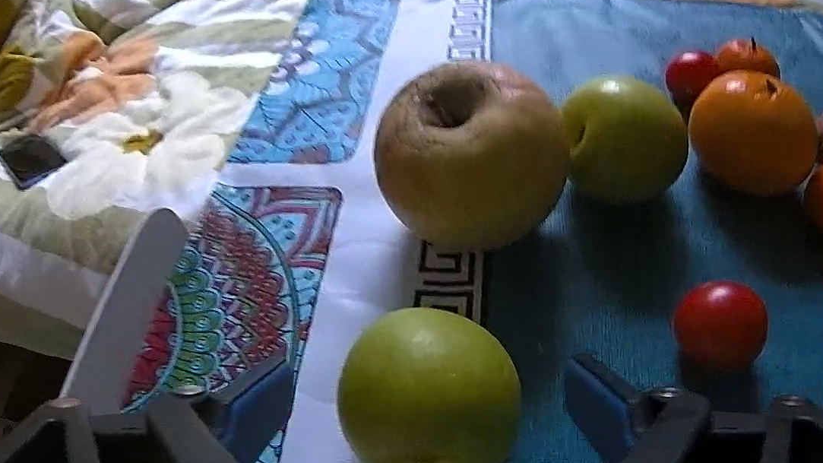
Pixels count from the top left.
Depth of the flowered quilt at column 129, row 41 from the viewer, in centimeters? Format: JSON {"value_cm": 81.3}
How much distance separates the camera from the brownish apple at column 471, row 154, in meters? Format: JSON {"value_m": 0.185}
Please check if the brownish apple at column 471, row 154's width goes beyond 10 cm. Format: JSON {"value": false}
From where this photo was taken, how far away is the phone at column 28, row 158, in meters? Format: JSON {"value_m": 0.630}
